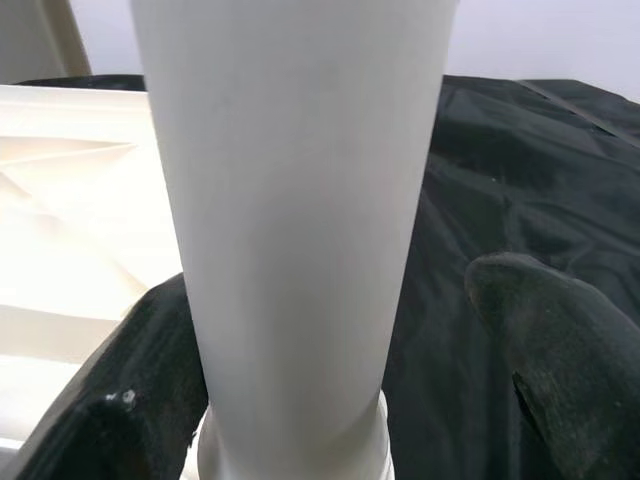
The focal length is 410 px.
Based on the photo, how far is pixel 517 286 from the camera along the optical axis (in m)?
0.079

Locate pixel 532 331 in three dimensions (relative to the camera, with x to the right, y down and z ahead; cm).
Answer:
(3.7, 1.7, 7.1)

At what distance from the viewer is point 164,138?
0.176ft

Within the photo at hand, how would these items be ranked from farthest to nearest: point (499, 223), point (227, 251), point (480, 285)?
point (499, 223) > point (480, 285) > point (227, 251)

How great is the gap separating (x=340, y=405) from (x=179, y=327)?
0.095 feet

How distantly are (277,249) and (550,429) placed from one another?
0.055 metres

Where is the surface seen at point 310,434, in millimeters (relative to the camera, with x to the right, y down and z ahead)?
(-2, 33, 68)

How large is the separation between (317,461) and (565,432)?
0.041 meters

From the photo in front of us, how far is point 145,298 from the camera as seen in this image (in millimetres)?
71

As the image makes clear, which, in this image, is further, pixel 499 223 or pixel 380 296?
pixel 499 223

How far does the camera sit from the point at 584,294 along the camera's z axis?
6.8cm

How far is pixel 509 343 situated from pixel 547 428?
15 millimetres

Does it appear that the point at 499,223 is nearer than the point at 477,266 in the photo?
No

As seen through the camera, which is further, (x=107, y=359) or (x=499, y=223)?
(x=499, y=223)

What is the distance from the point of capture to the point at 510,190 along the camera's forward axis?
28.9cm

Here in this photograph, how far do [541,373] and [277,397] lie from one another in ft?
0.144

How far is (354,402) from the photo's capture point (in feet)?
0.220

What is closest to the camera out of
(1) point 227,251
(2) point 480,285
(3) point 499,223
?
(1) point 227,251

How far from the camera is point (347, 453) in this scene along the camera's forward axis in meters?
0.073

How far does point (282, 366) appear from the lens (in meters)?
0.060

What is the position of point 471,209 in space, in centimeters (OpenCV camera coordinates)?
(10.1, -1.8, 27.1)

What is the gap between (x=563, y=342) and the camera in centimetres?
6.5
